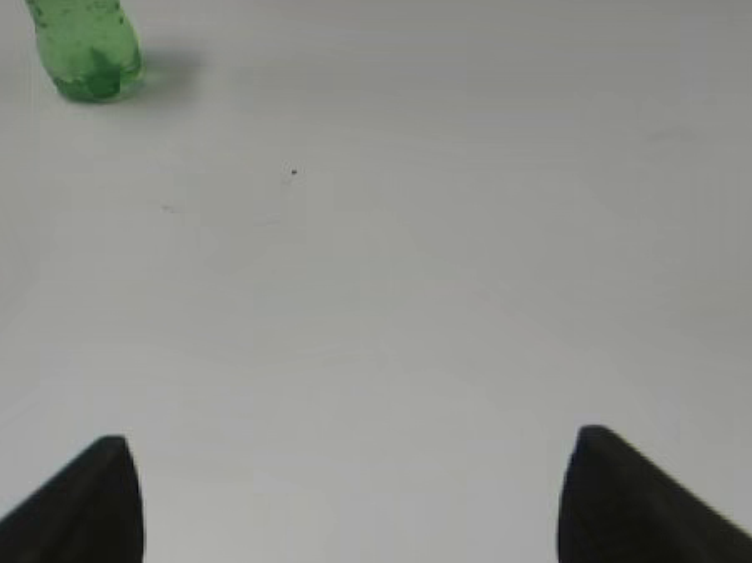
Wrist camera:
Before approaching the green soda bottle, the arm must first move 14.9 centimeters to the left and 2.7 centimeters up.
Moving straight along its axis, the tool tip reaches the level of the green soda bottle after 41.1 centimeters.
